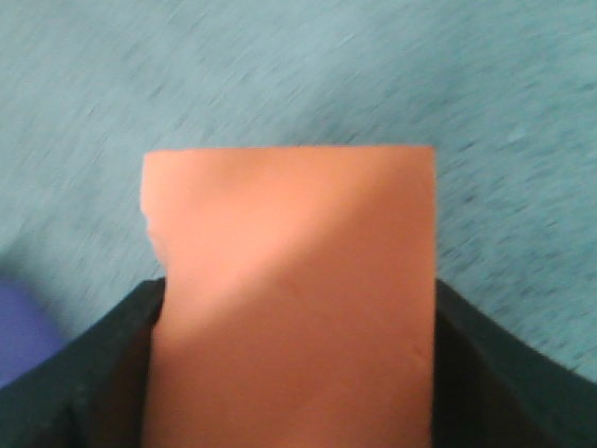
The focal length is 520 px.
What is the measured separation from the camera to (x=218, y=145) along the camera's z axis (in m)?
0.247

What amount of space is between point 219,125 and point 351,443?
188 millimetres

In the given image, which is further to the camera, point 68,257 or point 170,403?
point 68,257

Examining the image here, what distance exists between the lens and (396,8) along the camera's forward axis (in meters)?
0.241

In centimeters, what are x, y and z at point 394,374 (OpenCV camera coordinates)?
(1.6, 2.5, 8.8)

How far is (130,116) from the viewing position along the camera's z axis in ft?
0.849

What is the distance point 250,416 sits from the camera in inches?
3.42

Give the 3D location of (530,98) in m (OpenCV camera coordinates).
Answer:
(0.099, -0.054, 0.223)

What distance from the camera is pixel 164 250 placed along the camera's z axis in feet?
0.302

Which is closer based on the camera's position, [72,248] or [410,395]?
[410,395]

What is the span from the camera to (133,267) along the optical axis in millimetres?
245

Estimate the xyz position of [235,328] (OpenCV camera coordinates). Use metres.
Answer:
(-0.011, 0.018, 0.089)

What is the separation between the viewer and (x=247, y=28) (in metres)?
0.254

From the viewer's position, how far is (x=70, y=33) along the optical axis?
0.273 m

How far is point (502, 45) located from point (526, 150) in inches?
1.94

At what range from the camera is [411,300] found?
8.9cm

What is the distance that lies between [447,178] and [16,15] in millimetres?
246

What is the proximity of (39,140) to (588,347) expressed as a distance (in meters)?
0.267

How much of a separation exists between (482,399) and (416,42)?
0.192 metres

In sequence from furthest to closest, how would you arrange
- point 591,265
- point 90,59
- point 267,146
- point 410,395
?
point 90,59, point 267,146, point 591,265, point 410,395

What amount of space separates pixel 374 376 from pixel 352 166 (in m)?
0.036

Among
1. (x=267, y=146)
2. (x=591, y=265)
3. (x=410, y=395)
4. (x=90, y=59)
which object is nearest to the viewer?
(x=410, y=395)

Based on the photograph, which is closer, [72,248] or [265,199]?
[265,199]
